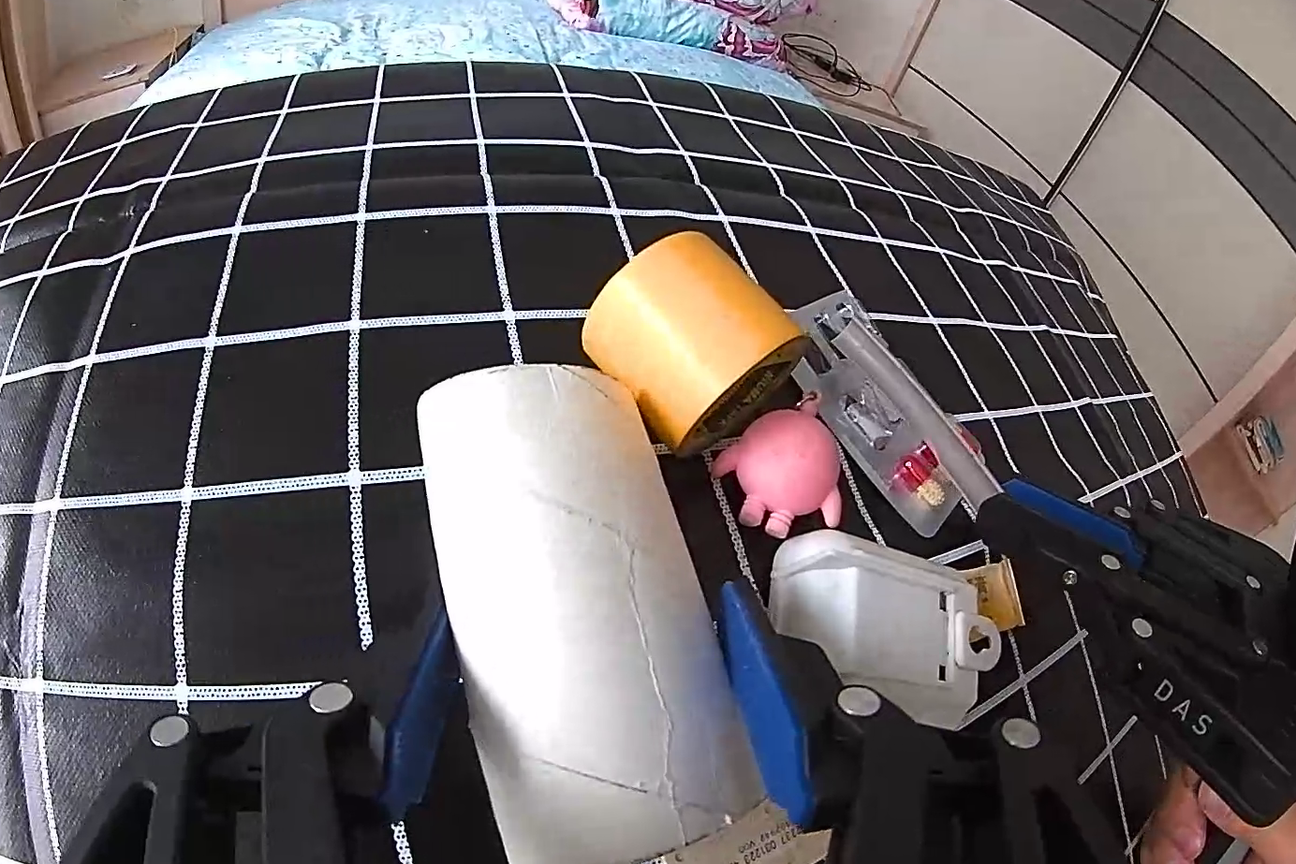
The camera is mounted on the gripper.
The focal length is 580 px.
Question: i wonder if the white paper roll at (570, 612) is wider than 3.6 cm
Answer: yes

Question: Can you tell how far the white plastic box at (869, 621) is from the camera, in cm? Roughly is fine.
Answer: ~12 cm

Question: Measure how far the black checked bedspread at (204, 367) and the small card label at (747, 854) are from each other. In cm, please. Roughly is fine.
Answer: ~19 cm

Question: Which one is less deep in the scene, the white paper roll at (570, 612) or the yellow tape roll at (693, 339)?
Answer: the white paper roll

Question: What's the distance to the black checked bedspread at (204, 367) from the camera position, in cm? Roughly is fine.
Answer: ~14 cm

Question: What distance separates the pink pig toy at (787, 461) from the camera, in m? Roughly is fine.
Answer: ~0.14 m

